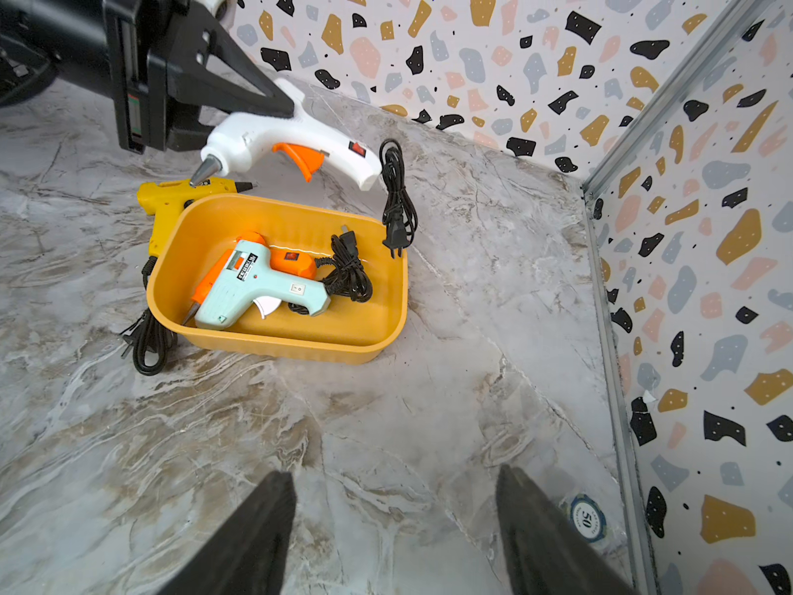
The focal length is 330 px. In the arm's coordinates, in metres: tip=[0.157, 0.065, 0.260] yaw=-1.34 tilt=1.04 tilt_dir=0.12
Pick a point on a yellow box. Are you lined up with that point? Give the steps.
Yellow box: pixel (376, 323)
Spot straight below the gripper: (348, 510)
Offset right in the picture ≈ 0.018 m
Offset up in the picture ≈ 0.181 m
Picture right, in the arm's axes = (cos(yaw), sin(yaw)) = (cos(-1.34), sin(-1.34)) = (0.229, -0.973)
Picture up, in the arm's axes = (-sin(yaw), cos(yaw)) = (0.973, 0.229)
Move = offset right * picture right + offset up * picture up = 0.018 * (0.229, -0.973) + 0.181 * (0.973, 0.229) = (0.180, 0.024) m
New position = tip + move = (0.157, 0.065) + (0.180, 0.024) = (0.337, 0.089) m
Length of the move = sqrt(0.180^2 + 0.024^2) = 0.182 m
Lined up (within 0.02 m)? 0.182 >= 0.02, so no
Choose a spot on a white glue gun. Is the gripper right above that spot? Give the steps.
White glue gun: pixel (247, 135)
Spot straight below the gripper: (348, 510)
Offset right in the picture ≈ -0.098 m
Offset up in the picture ≈ 0.201 m
Picture right, in the arm's axes = (cos(yaw), sin(yaw)) = (cos(-1.34), sin(-1.34)) = (0.229, -0.973)
Picture up, in the arm's axes = (-sin(yaw), cos(yaw)) = (0.973, 0.229)
Move = offset right * picture right + offset up * picture up = -0.098 * (0.229, -0.973) + 0.201 * (0.973, 0.229) = (0.173, 0.141) m
New position = tip + move = (0.157, 0.065) + (0.173, 0.141) = (0.330, 0.206) m
Length of the move = sqrt(0.173^2 + 0.141^2) = 0.223 m
Lined up (within 0.02 m)? 0.223 >= 0.02, so no
